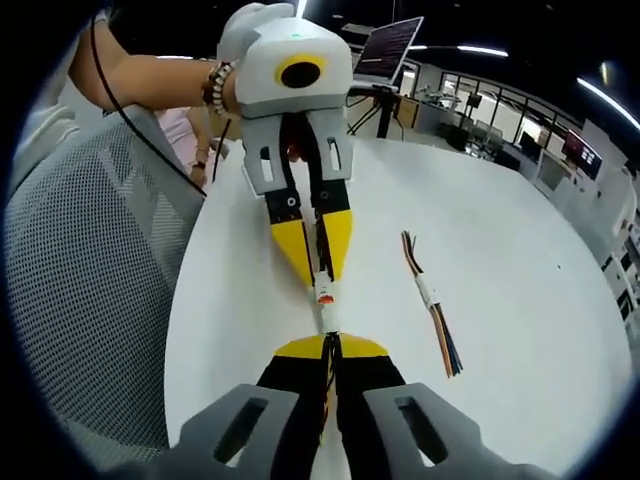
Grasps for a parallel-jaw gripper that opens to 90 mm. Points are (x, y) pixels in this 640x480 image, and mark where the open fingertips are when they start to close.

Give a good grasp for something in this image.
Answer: [[414, 300], [442, 295]]

